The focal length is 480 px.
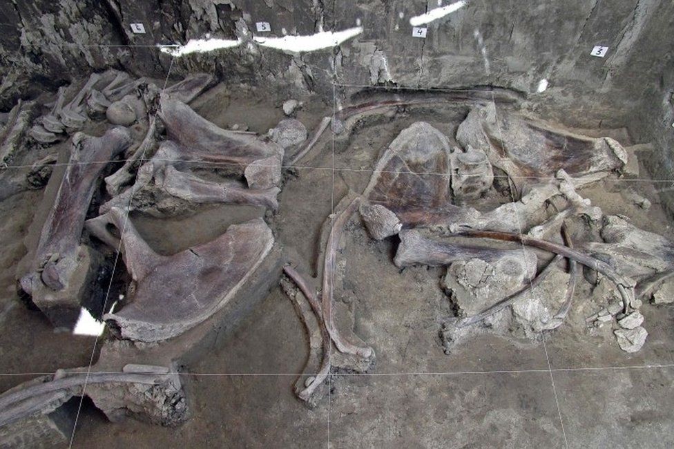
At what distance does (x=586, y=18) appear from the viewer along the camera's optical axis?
14.1 ft

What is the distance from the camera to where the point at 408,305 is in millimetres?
3736

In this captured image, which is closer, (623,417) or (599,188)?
(623,417)

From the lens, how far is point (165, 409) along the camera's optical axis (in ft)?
10.4

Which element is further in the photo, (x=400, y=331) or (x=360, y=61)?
(x=360, y=61)

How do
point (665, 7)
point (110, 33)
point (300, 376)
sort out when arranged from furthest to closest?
point (110, 33)
point (665, 7)
point (300, 376)

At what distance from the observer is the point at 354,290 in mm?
3719

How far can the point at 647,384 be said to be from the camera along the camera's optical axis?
346cm

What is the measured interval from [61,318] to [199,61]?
291cm

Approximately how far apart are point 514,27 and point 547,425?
3378mm

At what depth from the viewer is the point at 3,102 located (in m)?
5.14

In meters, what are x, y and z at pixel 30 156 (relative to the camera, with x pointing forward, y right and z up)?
(4.64, -2.96, 0.66)

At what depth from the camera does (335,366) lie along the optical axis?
3330 mm

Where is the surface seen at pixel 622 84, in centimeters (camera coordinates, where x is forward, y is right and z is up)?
(468, 278, 136)

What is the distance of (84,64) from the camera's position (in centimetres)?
523

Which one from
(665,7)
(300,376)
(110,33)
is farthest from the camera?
(110,33)

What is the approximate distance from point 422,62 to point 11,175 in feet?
13.2

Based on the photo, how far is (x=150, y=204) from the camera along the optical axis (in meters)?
3.98

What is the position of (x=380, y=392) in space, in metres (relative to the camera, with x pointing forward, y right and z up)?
(3.32, 0.30, -1.16)

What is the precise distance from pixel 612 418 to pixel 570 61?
10.5ft

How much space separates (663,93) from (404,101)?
2.41 m

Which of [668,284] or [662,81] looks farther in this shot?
[662,81]

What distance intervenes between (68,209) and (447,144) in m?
3.24
